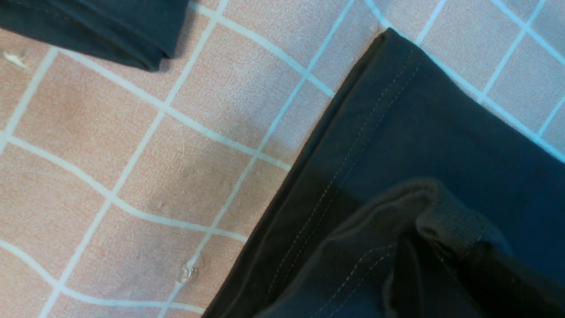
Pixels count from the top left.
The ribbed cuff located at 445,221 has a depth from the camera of 0.107 meters.
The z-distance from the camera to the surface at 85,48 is 0.149 meters.
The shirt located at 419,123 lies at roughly 0.201 meters from the camera.
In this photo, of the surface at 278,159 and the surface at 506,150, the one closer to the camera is the surface at 278,159.
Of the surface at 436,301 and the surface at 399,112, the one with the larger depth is the surface at 399,112.
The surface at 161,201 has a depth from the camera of 0.173 meters.
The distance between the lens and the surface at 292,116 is 0.182 meters.
